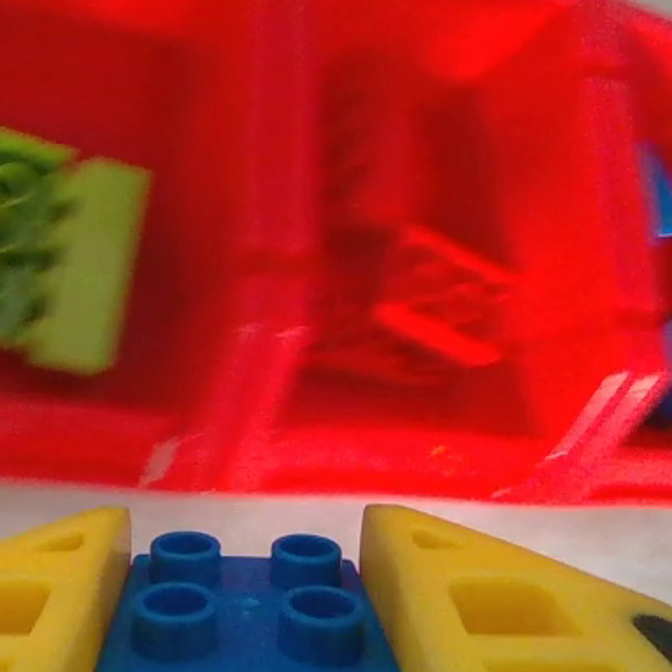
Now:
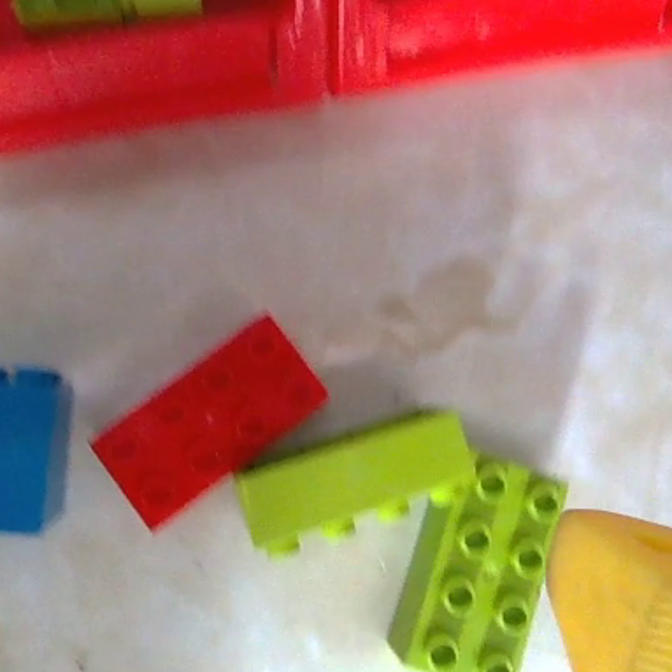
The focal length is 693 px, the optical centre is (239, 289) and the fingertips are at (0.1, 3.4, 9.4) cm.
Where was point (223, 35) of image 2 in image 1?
[114, 428]
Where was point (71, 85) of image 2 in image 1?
out of view
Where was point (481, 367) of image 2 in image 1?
out of view
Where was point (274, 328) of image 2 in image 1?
out of view
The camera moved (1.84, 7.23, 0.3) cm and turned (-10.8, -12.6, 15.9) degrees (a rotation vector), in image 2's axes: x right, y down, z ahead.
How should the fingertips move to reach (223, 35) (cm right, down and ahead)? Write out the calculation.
Same point in image 1: (114, 428)
Lens distortion: small
Corrected for the turn = (114, 428) rotated by (10.8, 12.6, -15.9) degrees = (291, 303)
Disparity in y = 303 - 35 = 268 px
Pixels from centre = 303 - 289 = 14 px
Depth = (focal length · move down - pixels from centre · move ahead) / disparity = (693 · 7.23 - 14 · 0.3) / 268 = (5010.39 - 4.2) / 268 = 5006.19 / 268 = 18.7 cm
Right of the camera = (x - centre x) · depth / focal length = (223 - 239) · 18.7 / 693 = -0.4 cm
Down from the camera = (y - centre y) · depth / focal length = (35 - 289) · 18.7 / 693 = -6.9 cm
Offset = (right, down, depth) - fingertips = (-0.4, -6.9, 18.7) - (0.1, 3.4, 9.4) = (-0.5, -10.3, 9.3) cm
Between the fingers? no
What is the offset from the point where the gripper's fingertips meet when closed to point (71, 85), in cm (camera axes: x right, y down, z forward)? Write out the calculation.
Same point in image 1: out of view, so can't triangulate
Estimated depth ≈ 18.8 cm
Right of the camera = (x - centre x) · depth / focal length = (71 - 239) · 18.8 / 693 = -4.6 cm
Down from the camera = (y - centre y) · depth / focal length = (85 - 289) · 18.8 / 693 = -5.5 cm
Offset = (right, down, depth) - fingertips = (-4.6, -5.5, 18.8) - (0.1, 3.4, 9.4) = (-4.7, -8.9, 9.4) cm
Between the fingers? no
